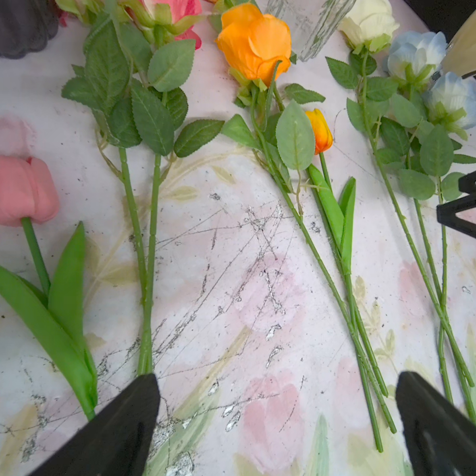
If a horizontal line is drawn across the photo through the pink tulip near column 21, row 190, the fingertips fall below it.
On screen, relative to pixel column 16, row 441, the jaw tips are higher.
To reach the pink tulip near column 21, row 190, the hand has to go left.
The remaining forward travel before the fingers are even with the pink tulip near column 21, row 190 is 4 inches.
